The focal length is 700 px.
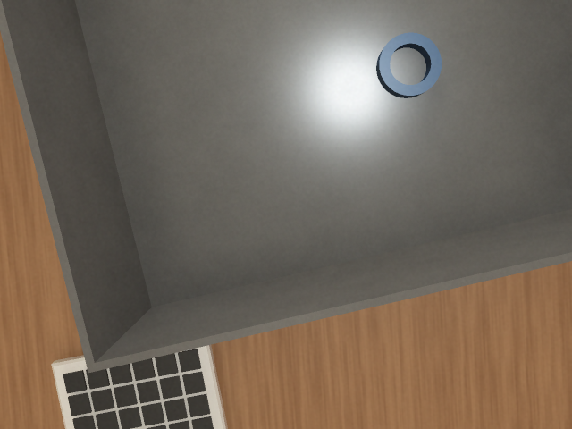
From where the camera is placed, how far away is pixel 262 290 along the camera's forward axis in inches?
20.85

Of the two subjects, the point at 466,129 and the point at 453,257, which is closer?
the point at 453,257

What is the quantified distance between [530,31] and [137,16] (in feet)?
1.036

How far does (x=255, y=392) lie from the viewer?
0.583 meters

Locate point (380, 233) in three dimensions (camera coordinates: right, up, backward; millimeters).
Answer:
(77, -16, -570)

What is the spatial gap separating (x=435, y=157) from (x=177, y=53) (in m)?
0.225

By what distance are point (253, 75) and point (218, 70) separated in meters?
0.028

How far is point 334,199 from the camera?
569 mm

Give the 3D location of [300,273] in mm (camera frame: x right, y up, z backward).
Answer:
(12, -48, -565)

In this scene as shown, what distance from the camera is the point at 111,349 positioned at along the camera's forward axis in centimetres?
43.6

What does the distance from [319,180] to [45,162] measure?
0.765 feet

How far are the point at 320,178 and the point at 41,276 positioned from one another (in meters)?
0.244

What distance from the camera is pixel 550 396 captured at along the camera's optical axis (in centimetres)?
58.1

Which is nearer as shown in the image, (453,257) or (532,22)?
(453,257)

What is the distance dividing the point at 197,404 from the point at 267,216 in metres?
0.162

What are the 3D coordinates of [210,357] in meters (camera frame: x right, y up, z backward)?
(-0.061, -0.117, -0.568)

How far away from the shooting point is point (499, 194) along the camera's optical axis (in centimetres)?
56.7

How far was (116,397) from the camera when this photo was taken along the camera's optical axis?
0.566 m

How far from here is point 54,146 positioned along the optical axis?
1.403 feet

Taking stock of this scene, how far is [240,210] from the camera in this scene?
0.570 meters

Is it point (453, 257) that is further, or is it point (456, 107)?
point (456, 107)
